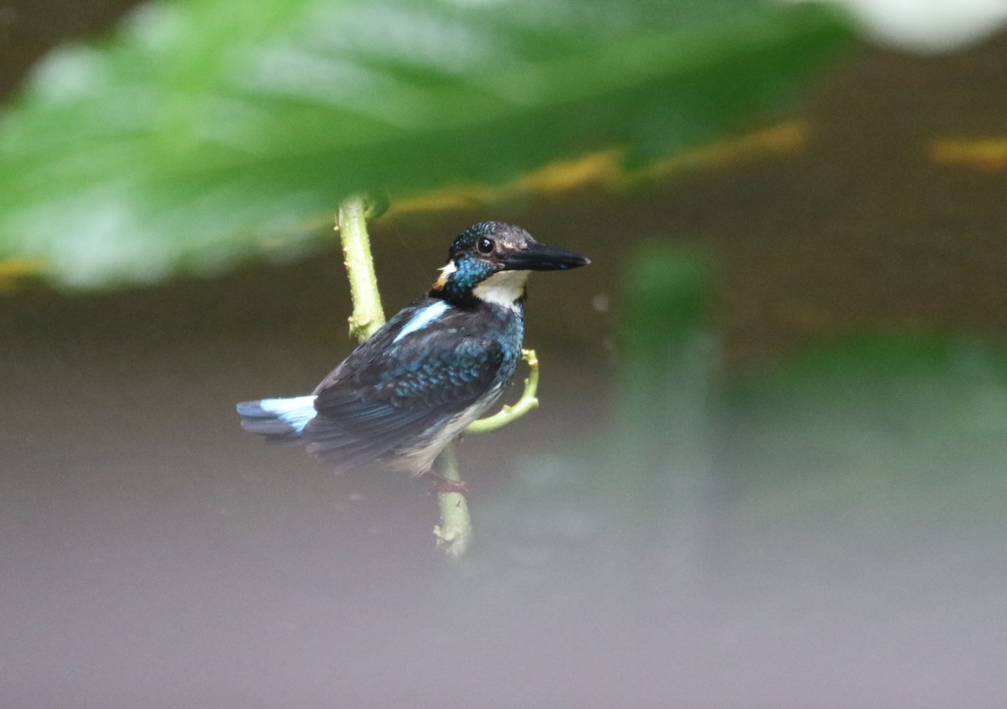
Tell me how wide the small blue kingfisher at column 422, row 363 is.
=> ~5.1 centimetres
Give me the depth of the small blue kingfisher at column 422, row 363.
=> ~62.2 centimetres
